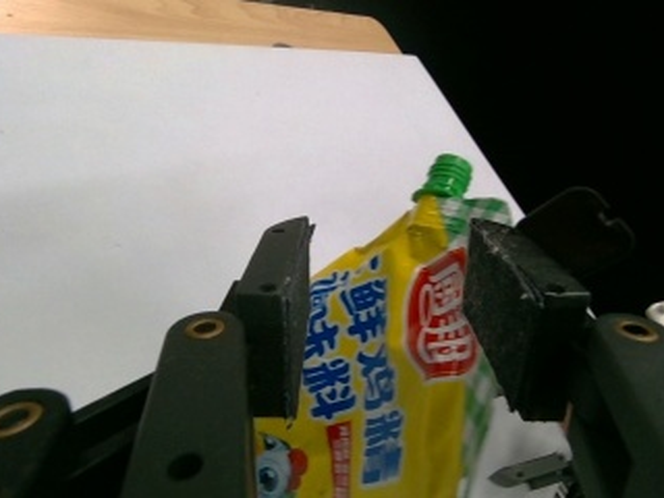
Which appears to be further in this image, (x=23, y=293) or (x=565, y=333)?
(x=23, y=293)

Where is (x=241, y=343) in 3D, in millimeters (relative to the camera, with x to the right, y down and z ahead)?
(-14, 15, 70)

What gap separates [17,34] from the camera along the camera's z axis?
1.046ft

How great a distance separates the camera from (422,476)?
132 millimetres

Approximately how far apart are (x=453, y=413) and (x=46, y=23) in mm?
386

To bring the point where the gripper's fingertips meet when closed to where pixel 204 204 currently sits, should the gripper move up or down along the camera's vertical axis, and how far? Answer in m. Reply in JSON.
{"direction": "up", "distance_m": 0.034}

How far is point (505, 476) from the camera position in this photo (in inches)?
14.22

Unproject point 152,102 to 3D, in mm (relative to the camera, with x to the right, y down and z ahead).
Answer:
(-134, -110, 341)

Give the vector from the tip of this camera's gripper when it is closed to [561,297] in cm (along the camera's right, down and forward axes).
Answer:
(2.5, 0.6, -3.9)

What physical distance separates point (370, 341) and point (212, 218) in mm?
195

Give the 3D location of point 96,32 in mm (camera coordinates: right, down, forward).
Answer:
(-186, -172, 360)

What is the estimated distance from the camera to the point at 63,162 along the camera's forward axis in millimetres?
280

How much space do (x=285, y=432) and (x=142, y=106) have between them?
10.43 inches

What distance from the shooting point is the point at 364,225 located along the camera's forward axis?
1.364 feet

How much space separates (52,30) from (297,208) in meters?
0.223

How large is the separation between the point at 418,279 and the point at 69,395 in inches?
7.28

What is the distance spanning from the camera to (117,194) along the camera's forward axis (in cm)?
29.1

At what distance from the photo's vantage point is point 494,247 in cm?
9.2

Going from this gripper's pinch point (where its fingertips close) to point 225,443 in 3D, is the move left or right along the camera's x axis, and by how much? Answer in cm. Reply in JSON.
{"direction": "left", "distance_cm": 2.5}

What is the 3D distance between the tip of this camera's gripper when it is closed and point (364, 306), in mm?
61

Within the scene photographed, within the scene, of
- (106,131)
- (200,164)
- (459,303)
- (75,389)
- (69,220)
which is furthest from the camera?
(200,164)

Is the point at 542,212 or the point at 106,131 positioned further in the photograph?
the point at 542,212

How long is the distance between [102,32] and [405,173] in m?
0.308

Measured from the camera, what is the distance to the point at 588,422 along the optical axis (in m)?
0.070

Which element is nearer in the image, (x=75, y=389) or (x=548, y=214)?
(x=75, y=389)

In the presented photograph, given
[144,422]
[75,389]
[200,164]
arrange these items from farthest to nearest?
1. [200,164]
2. [75,389]
3. [144,422]

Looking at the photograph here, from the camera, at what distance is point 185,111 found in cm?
35.6
